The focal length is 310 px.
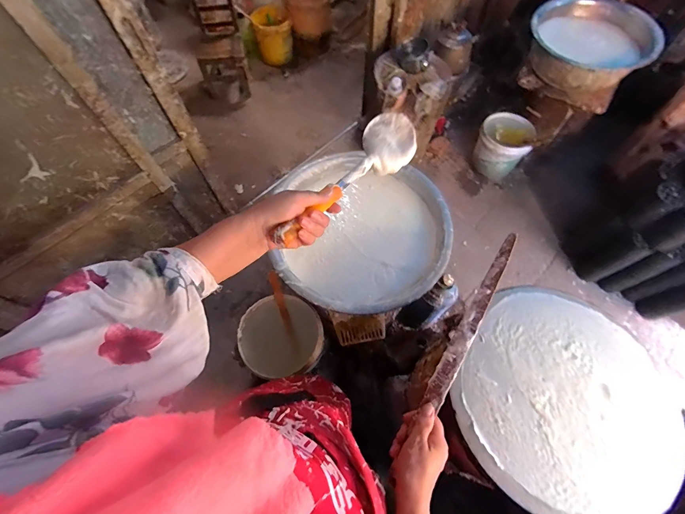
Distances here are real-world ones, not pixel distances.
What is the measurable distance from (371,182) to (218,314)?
0.972 metres

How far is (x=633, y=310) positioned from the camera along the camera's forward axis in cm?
142.6

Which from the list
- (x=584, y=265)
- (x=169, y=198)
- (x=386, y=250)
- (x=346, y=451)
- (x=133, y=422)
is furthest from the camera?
(x=584, y=265)

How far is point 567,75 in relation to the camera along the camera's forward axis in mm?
1337

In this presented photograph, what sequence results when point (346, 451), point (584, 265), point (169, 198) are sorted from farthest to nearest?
point (584, 265) > point (169, 198) > point (346, 451)

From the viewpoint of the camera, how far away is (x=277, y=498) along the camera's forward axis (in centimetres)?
21.9

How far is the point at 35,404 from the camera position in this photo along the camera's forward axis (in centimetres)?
20.7

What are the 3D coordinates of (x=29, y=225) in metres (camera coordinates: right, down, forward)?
(-0.927, -0.093, 0.922)

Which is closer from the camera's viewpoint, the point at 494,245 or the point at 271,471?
the point at 271,471

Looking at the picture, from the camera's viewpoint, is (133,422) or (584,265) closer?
(133,422)

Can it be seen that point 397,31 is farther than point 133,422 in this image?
Yes

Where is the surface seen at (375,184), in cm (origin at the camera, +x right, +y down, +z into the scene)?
(10.4, -22.7, 97.0)

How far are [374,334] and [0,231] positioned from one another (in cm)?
109.1

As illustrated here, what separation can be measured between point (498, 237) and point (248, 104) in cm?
174.8

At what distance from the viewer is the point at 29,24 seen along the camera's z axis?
26.35 inches

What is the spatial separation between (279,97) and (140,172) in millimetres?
1305

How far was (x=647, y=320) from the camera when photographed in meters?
1.402

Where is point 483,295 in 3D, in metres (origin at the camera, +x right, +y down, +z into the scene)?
(0.214, 0.058, 0.474)

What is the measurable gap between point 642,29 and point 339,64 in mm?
1657

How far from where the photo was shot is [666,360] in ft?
4.483

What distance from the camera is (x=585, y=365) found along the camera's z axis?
539 mm

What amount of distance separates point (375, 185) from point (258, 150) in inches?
49.03

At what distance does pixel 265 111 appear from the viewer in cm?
201.3
